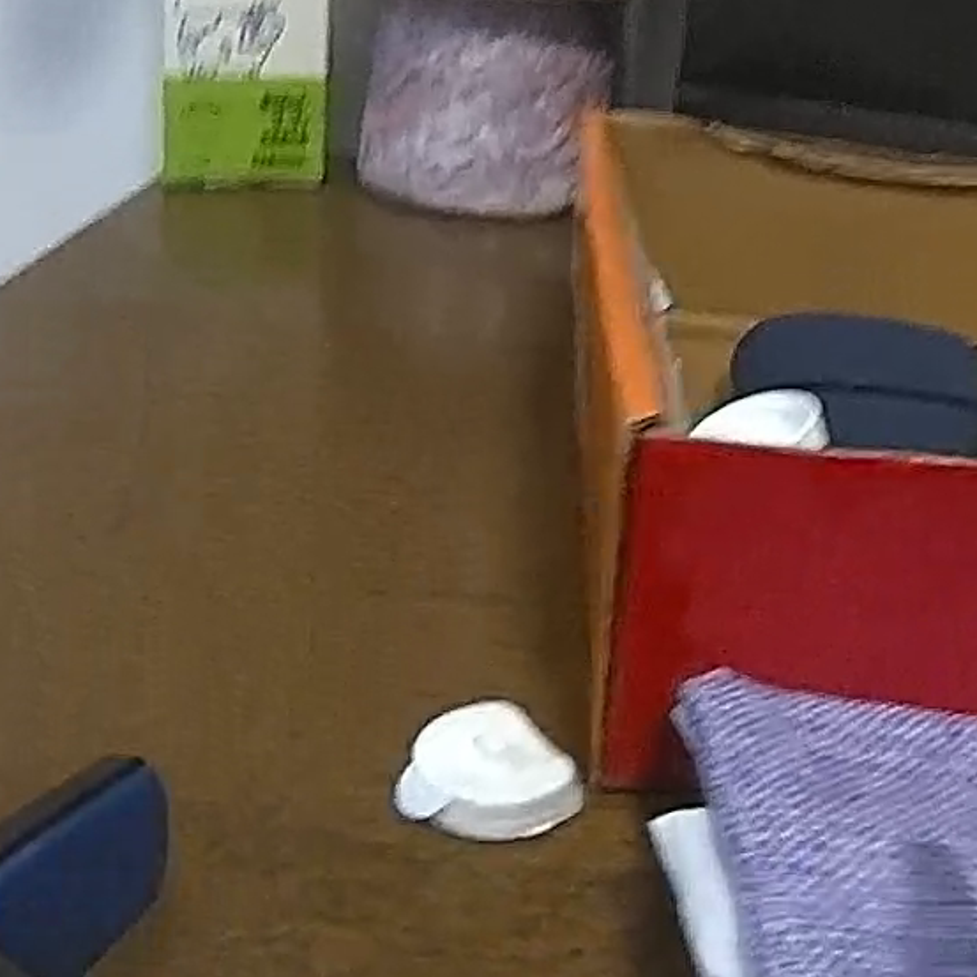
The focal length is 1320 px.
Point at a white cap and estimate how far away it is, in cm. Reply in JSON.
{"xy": [486, 776], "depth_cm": 22.1}
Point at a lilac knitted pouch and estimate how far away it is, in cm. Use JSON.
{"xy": [898, 969], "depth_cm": 15.8}
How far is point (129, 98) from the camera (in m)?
0.66
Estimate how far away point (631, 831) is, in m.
0.23
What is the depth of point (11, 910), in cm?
10.4
